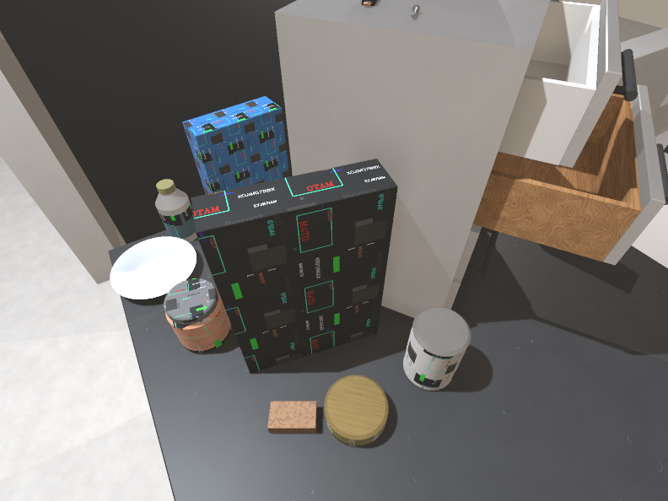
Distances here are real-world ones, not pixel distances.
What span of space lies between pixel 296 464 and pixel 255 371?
142 millimetres

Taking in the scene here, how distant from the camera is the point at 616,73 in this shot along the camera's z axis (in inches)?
12.07

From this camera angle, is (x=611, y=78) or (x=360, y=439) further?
(x=360, y=439)

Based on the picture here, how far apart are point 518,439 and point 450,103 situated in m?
0.433

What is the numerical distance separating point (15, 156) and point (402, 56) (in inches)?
51.85

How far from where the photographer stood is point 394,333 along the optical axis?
2.001 feet

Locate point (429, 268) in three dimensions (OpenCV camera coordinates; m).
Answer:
(0.135, 0.026, 0.534)

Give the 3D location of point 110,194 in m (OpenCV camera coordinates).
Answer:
(-0.595, -0.149, 1.013)

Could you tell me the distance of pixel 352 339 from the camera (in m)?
0.597

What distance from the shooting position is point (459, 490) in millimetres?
462

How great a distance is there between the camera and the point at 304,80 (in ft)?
1.385

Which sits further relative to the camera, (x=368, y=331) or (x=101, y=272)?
(x=101, y=272)

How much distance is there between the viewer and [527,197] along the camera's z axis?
41.4 cm

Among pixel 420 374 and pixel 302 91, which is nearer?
pixel 302 91

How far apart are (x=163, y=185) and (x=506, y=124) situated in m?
0.567

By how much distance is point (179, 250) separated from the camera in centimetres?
72.5

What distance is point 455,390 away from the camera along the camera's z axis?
545 mm
